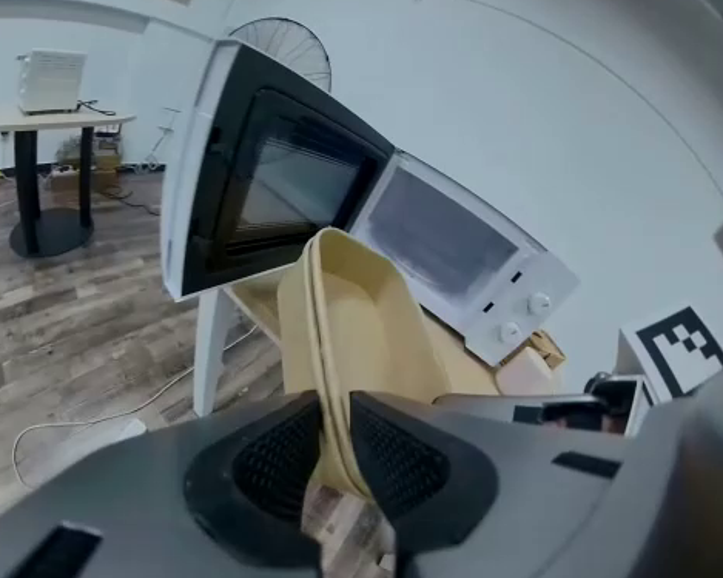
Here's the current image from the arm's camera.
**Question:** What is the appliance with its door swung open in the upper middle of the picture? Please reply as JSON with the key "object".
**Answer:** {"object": "microwave"}

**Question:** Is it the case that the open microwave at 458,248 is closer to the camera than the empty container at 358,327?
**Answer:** No.

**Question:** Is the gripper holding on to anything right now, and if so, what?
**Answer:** The gripper is holding the rim of an empty cream-coloured container.

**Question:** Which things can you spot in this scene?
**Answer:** Microwave, cream container, round table, white box-shaped appliance, cables, black-and-white marker, gripper

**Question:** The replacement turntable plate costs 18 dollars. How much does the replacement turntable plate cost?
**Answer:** The replacement turntable plate costs 18 dollars.

